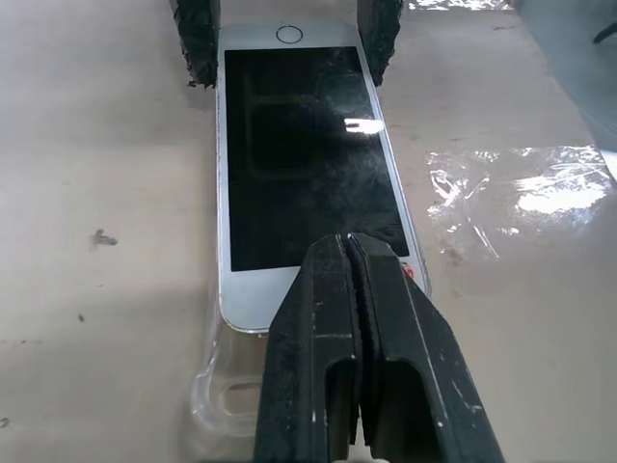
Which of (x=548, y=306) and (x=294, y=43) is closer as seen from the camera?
(x=548, y=306)

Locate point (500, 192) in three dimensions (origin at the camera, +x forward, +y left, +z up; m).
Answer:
(0.128, -0.065, 0.014)

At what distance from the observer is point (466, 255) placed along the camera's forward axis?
115 mm

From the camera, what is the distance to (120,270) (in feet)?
0.364

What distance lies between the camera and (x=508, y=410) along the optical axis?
0.094 metres

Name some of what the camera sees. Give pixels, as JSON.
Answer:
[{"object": "clear plastic phone case", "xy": [227, 391]}]

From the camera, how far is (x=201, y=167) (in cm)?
12.9

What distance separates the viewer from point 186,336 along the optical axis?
0.103 meters

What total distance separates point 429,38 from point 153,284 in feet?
0.503

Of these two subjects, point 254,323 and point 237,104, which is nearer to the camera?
point 254,323

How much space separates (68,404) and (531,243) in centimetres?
13.8

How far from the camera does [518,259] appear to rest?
114 millimetres

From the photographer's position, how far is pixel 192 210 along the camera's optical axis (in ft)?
0.397

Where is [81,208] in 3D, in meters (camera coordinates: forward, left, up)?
(0.120, 0.073, 0.008)

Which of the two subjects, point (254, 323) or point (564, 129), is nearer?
point (254, 323)

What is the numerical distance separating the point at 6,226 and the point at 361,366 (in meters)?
0.120

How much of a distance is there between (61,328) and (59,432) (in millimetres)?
26

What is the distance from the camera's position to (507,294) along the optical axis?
10.9 centimetres
